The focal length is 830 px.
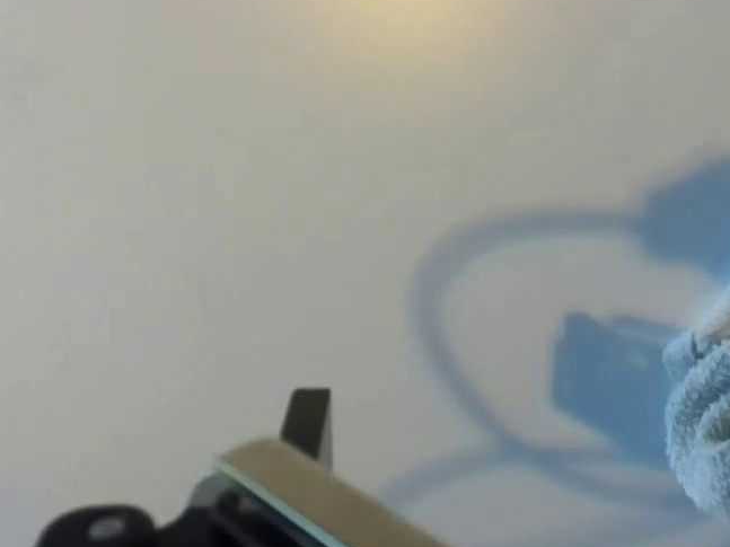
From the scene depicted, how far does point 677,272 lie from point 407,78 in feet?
0.439

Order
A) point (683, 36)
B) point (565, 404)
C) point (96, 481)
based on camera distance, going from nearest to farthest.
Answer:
point (683, 36)
point (565, 404)
point (96, 481)

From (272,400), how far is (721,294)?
0.205m

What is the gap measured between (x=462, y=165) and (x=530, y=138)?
0.030 metres

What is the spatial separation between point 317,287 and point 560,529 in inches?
6.13

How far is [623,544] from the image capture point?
0.363m

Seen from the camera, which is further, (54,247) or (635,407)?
(54,247)

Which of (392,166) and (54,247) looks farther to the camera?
(54,247)

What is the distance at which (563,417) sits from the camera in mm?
356

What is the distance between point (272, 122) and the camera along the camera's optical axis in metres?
0.358

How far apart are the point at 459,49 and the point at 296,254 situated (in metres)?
0.113

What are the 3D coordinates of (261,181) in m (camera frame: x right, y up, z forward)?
(-0.045, 0.040, 0.366)

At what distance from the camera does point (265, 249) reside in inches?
14.68

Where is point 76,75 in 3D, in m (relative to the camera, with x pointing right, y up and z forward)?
(-0.127, 0.088, 0.376)

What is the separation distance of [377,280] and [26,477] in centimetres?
22.1

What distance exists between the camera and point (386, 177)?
0.350 m

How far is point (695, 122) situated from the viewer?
31.2 centimetres

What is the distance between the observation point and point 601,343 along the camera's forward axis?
343 millimetres

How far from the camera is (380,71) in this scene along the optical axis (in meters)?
0.340

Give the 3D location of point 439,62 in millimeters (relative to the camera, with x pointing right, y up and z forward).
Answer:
(30, 84, 333)

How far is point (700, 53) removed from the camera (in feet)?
1.003

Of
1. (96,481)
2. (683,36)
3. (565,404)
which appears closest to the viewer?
(683,36)
